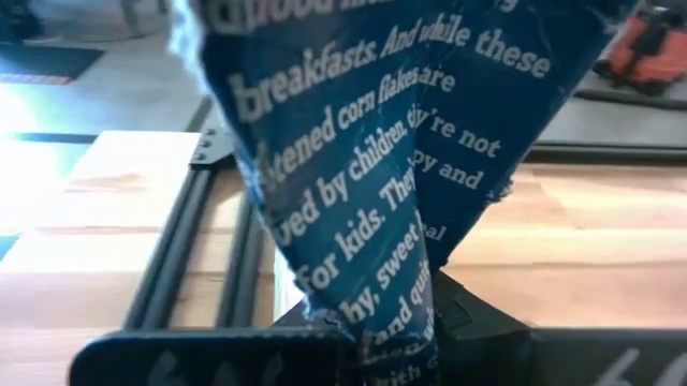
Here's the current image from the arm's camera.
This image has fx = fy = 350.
<question>Could you estimate how far the cereal box at pixel (399, 306) is from the camera in cm?</question>
<answer>6.2 centimetres</answer>
<question>Tell me how far it is between point (439, 172) and the cereal box at pixel (399, 306). [cm]</question>
<answer>4.5 centimetres</answer>
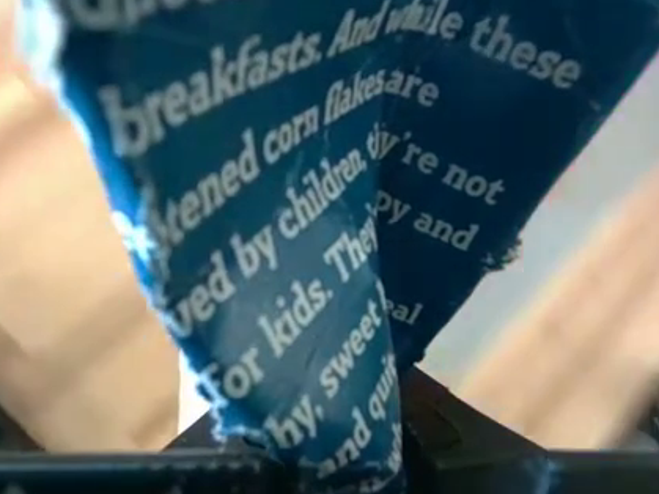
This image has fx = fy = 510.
<question>Could you estimate how far the cereal box at pixel (354, 419) is from the camera in cm?</question>
<answer>6.5 centimetres</answer>
<question>Tell me how far it is between the cereal box at pixel (354, 419) and point (496, 95). [cm]</question>
<answer>6.4 centimetres</answer>
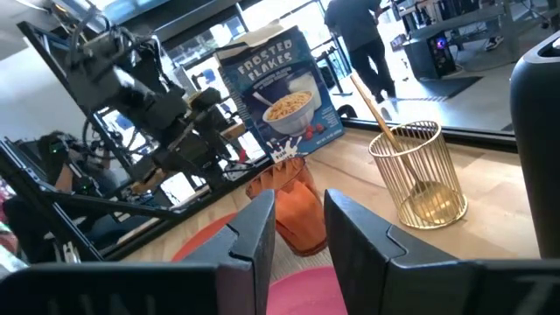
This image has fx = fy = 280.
<question>Could you estimate how far point (298, 244) is from the camera in cm?</question>
<answer>40.4 centimetres</answer>
<question>Tell me how far it is between point (301, 64) and point (298, 244). [cm]</question>
<answer>48.8 centimetres</answer>
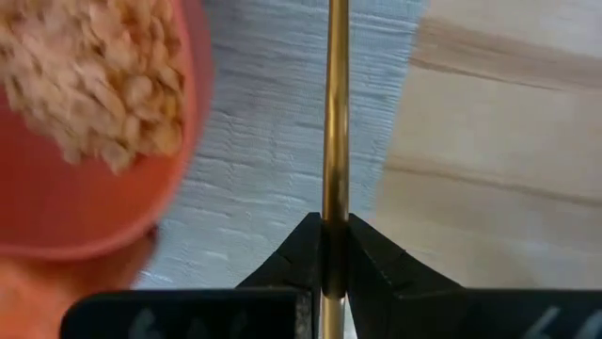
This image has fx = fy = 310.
<question>Could you estimate how far the gold spoon at pixel (335, 112) is from the camera in cm?</question>
<answer>9.4 centimetres</answer>
<question>Tell me how far it is between point (216, 88) and the gold spoon at pixel (335, 112). [cm]</question>
<answer>8.8 centimetres</answer>
